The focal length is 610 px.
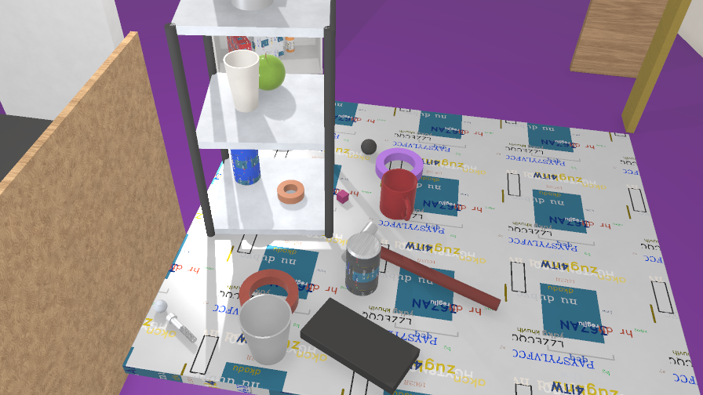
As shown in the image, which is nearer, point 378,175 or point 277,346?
point 277,346

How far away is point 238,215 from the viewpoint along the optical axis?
4.401 ft

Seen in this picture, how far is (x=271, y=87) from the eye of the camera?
1.246 meters

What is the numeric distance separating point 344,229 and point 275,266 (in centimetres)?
17.9

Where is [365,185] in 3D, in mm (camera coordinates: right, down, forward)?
(33, -29, 1448)

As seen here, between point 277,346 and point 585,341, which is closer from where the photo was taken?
point 277,346

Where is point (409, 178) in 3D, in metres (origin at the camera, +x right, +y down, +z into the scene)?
(0.131, -0.043, 1.367)

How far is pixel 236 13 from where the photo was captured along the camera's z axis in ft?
3.330

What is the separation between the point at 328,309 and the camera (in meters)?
1.159

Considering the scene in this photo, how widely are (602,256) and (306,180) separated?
678 mm

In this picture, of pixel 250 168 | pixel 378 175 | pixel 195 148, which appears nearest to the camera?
pixel 195 148

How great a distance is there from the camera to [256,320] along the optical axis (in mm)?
1102

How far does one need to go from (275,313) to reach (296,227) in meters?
0.263

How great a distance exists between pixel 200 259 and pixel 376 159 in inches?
19.09

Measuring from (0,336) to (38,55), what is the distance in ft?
5.263

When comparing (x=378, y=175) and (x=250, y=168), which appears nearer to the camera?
(x=250, y=168)

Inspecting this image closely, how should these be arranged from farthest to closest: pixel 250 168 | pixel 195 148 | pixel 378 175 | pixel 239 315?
pixel 378 175 > pixel 250 168 > pixel 195 148 > pixel 239 315

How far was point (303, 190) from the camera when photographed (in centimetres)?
137.9

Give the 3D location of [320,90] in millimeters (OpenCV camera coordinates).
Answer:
(-65, -225, 1280)

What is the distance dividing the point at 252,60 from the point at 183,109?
0.185 metres

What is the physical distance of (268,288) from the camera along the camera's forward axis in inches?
48.03

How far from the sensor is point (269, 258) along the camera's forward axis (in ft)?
4.192

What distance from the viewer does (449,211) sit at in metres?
1.393
